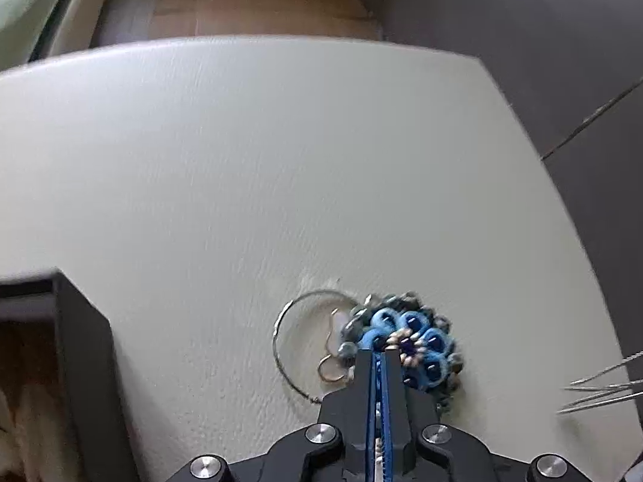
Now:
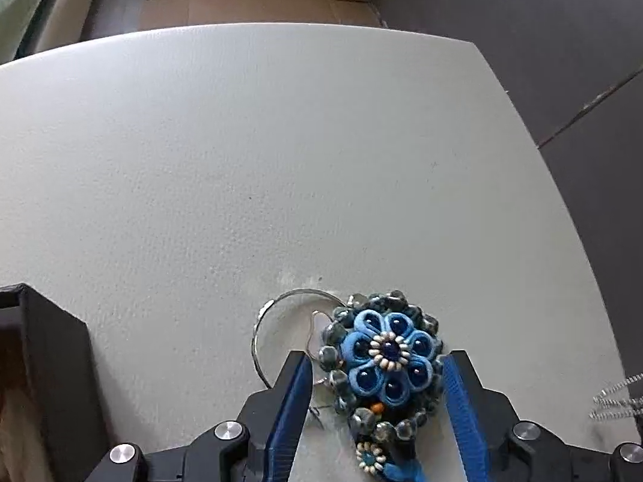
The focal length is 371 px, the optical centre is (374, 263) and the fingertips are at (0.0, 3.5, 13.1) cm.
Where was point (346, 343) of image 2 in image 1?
[365, 340]
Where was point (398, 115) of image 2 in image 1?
[408, 129]
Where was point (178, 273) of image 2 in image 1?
[199, 273]
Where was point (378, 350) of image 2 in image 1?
[395, 346]
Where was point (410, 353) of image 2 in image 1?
[425, 349]
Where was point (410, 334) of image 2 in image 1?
[425, 332]
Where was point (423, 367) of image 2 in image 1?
[437, 363]
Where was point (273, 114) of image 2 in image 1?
[285, 126]
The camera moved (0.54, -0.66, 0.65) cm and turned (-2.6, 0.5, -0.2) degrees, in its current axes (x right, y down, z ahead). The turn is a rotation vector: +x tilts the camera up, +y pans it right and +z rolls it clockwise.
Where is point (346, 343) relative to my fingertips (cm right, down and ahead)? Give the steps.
Same point in image 1: (365, 340)
Lens distortion: small
Corrected for the turn = (365, 340) rotated by (2.6, -0.5, 0.2) degrees = (362, 323)
Parallax in y = 323 − 343 = -20 px
Pixels from centre = 323 − 263 = 60 px
Depth = (focal length × move down − pixels from centre × move ahead) / parallax = (371 × (-0.66) − 60 × 0.65) / (-20) = (-244.86 − 39) / (-20) = -283.86 / (-20) = 14.2 cm
Right of the camera = (x − centre x) × depth / focal length = (346 − 374) × 14.2 / 371 = -1.1 cm
Down from the camera = (y − centre y) × depth / focal length = (343 − 263) × 14.2 / 371 = 3.1 cm
From the fingertips = (right, down, depth) − fingertips = (-1.1, 3.1, 14.2) − (0.0, 3.5, 13.1) = (-1.1, -0.4, 1.1) cm
If I closed now, would that point be between the fingertips? maybe
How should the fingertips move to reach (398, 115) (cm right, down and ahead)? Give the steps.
Same point in image 1: (408, 129)
Lens distortion: small
Corrected for the turn = (408, 129) rotated by (2.6, -0.5, 0.2) degrees = (406, 110)
Parallax in x = 406 − 398 = 8 px, too small to triangulate
Depth by eye ≈ 21.0 cm
Right of the camera ≈ 1.5 cm
Down from the camera ≈ -9.0 cm
From the fingertips = (right, down, depth) − fingertips = (1.5, -9.0, 21.0) − (0.0, 3.5, 13.1) = (1.5, -12.5, 7.9) cm
If I closed now, would that point be between the fingertips? no
